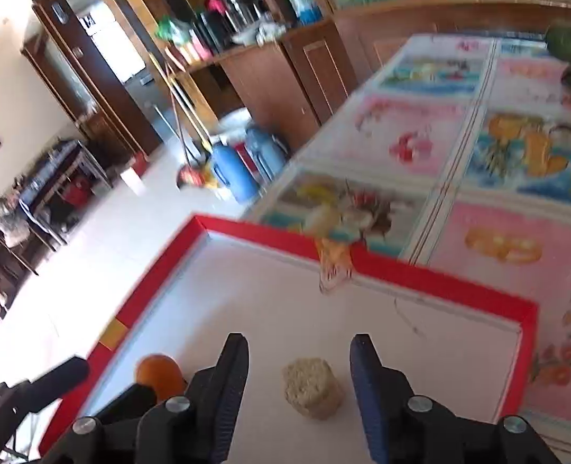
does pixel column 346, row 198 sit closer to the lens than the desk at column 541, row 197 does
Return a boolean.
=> false
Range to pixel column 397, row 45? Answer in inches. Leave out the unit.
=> 41.3
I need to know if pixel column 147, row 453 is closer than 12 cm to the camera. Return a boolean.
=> true
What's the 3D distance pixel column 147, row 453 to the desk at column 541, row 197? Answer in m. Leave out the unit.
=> 0.257
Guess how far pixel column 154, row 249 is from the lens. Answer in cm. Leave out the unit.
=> 187.9
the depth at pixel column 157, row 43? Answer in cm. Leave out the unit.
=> 156.9
